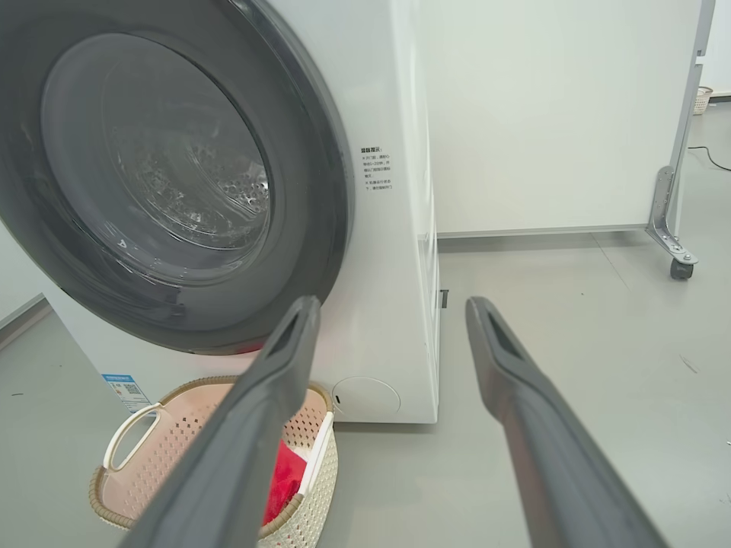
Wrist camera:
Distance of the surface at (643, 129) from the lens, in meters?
0.807 meters
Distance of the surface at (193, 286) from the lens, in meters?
0.492 meters
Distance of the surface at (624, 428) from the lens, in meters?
0.551 meters
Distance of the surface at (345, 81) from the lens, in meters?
0.337 meters
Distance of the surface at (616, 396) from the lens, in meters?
0.603 meters
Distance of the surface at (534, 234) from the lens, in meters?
1.021 meters
